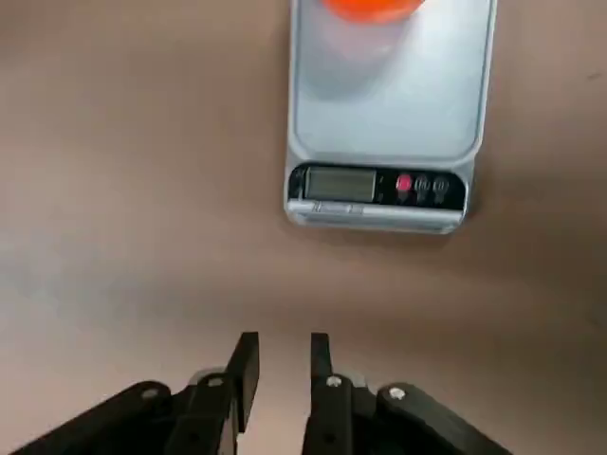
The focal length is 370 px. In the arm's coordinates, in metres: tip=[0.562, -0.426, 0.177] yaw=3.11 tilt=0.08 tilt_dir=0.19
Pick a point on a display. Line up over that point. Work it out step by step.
Display: pixel (327, 184)
Where the gripper would land: (313, 261)
Offset right in the image ≈ 0.013 m
Offset up in the image ≈ 0.068 m
Image right, in the arm's axes = (cos(yaw), sin(yaw)) = (cos(3.11), sin(3.11)) = (-1.000, 0.032)
Image up, in the arm's axes = (-sin(yaw), cos(yaw)) = (-0.032, -1.000)
Move = offset right * image right + offset up * image up = 0.013 * (-1.000, 0.032) + 0.068 * (-0.032, -1.000) = (-0.015, -0.068) m
New position = tip + move = (0.562, -0.426) + (-0.015, -0.068) = (0.547, -0.494) m
Length of the move = sqrt((-0.015)^2 + (-0.068)^2) = 0.070 m
Lined up before moving (within 0.02 m)? 0.070 >= 0.02, so no
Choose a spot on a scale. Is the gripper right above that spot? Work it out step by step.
Scale: pixel (389, 97)
Where the gripper would land: (313, 261)
Offset right in the image ≈ 0.059 m
Offset up in the image ≈ 0.132 m
Image right, in the arm's axes = (cos(yaw), sin(yaw)) = (cos(3.11), sin(3.11)) = (-1.000, 0.032)
Image up, in the arm's axes = (-sin(yaw), cos(yaw)) = (-0.032, -1.000)
Move = offset right * image right + offset up * image up = 0.059 * (-1.000, 0.032) + 0.132 * (-0.032, -1.000) = (-0.063, -0.130) m
New position = tip + move = (0.562, -0.426) + (-0.063, -0.130) = (0.499, -0.556) m
Length of the move = sqrt((-0.063)^2 + (-0.130)^2) = 0.144 m
Lined up (within 0.02 m)? 0.144 >= 0.02, so no
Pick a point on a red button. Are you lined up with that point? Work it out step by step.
Red button: pixel (405, 182)
Where the gripper would land: (313, 261)
Offset right in the image ≈ 0.075 m
Offset up in the image ≈ 0.070 m
Image right, in the arm's axes = (cos(yaw), sin(yaw)) = (cos(3.11), sin(3.11)) = (-1.000, 0.032)
Image up, in the arm's axes = (-sin(yaw), cos(yaw)) = (-0.032, -1.000)
Move = offset right * image right + offset up * image up = 0.075 * (-1.000, 0.032) + 0.070 * (-0.032, -1.000) = (-0.077, -0.068) m
New position = tip + move = (0.562, -0.426) + (-0.077, -0.068) = (0.485, -0.494) m
Length of the move = sqrt((-0.077)^2 + (-0.068)^2) = 0.103 m
Lined up (within 0.02 m)? 0.103 >= 0.02, so no
